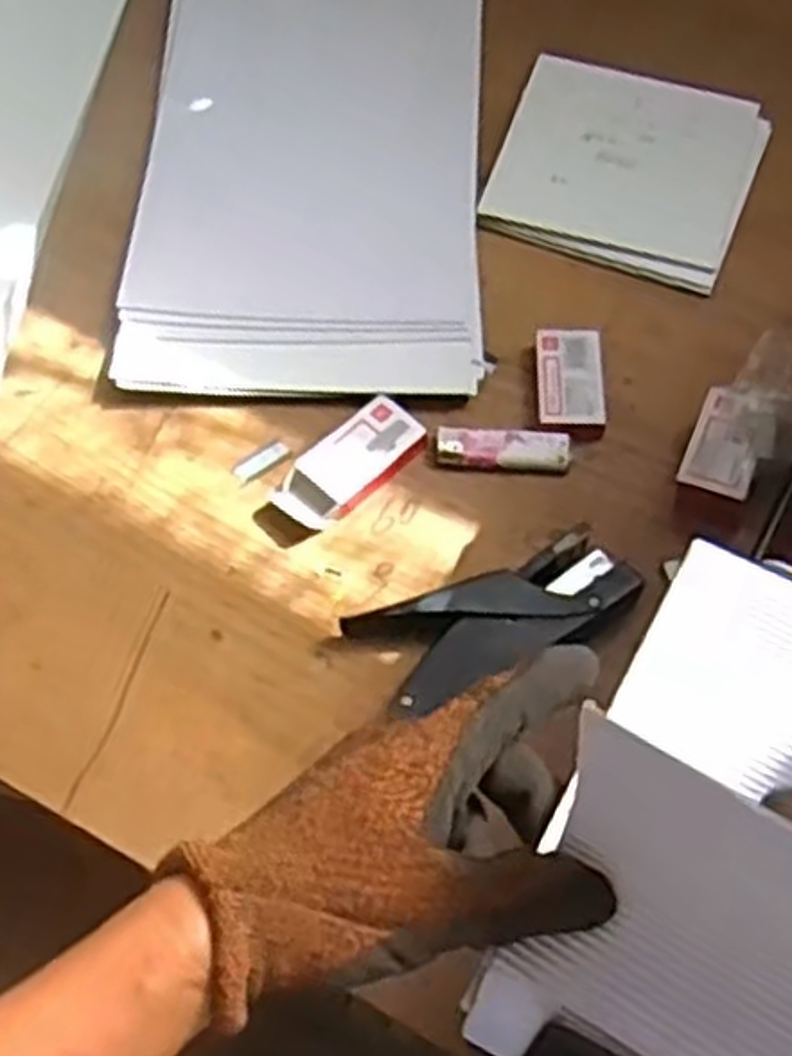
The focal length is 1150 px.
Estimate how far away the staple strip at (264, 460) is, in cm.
64.4
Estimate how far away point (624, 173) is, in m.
0.75
